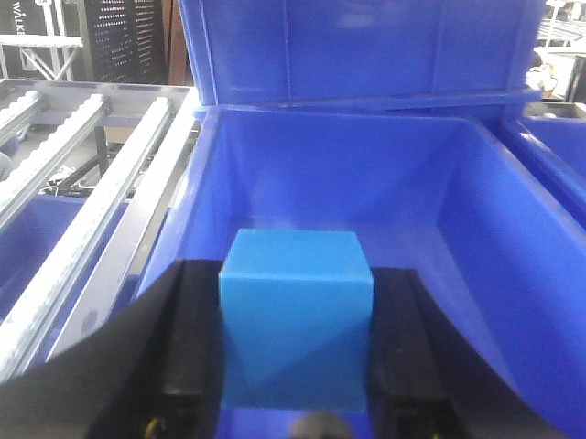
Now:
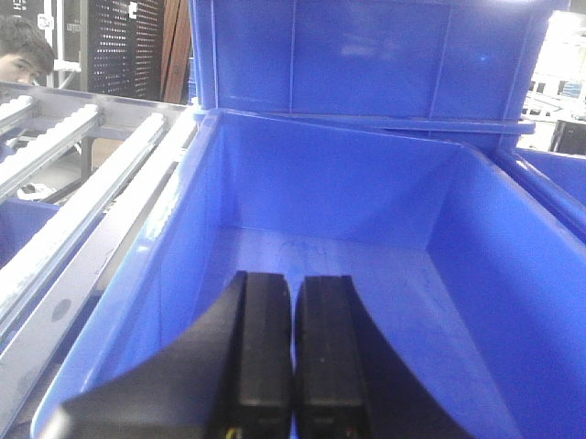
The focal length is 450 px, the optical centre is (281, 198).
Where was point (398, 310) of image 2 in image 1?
hidden
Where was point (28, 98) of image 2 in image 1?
[35, 93]
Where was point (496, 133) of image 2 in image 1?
[501, 104]
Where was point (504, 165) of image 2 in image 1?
[509, 139]
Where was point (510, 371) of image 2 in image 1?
[517, 349]
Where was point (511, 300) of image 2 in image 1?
[517, 281]
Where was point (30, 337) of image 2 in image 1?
hidden
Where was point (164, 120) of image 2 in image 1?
[169, 103]
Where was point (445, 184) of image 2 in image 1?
[451, 159]
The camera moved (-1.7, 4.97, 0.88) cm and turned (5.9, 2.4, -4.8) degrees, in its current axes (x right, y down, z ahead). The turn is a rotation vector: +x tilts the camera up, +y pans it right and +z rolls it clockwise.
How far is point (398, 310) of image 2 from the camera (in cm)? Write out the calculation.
Same point in image 1: hidden, so can't triangulate
Depth by eye ≈ 54.3 cm
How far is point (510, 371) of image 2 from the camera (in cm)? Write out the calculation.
Same point in image 1: (517, 349)
Lens distortion: small
Without the rotation = (517, 349) rotated by (-5.9, -2.4, 4.8) degrees = (487, 418)
Disparity in y = 418 − 371 = 47 px
Pixels from centre = 418 − 198 = 220 px
Depth = (focal length × move down − pixels from centre × move ahead) ÷ disparity = (450 × 4.97 − 220 × 0.88) ÷ 47 = (2236.5 − 193.6) ÷ 47 = 2042.9 ÷ 47 = 43.5 cm
